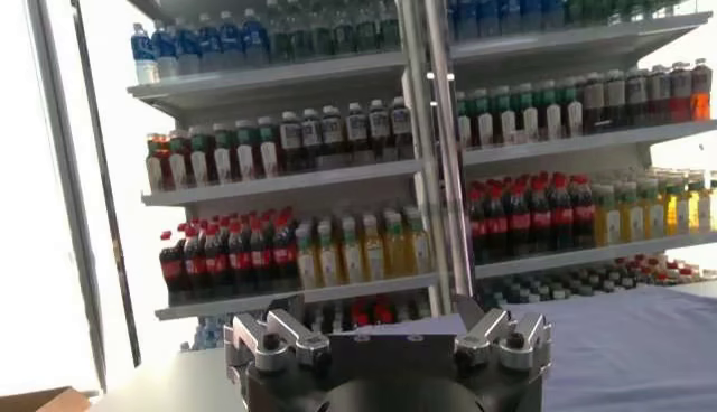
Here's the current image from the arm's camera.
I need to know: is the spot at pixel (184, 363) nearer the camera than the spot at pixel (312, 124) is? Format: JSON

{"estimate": true}

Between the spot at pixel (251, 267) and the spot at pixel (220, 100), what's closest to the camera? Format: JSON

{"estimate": "spot at pixel (251, 267)"}

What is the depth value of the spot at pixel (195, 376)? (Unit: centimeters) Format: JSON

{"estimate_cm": 53.9}

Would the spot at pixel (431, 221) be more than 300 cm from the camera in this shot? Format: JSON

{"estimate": false}

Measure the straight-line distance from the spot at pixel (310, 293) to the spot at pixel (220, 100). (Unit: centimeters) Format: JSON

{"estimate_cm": 78.3}

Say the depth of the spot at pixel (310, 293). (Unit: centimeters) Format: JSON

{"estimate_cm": 113.6}

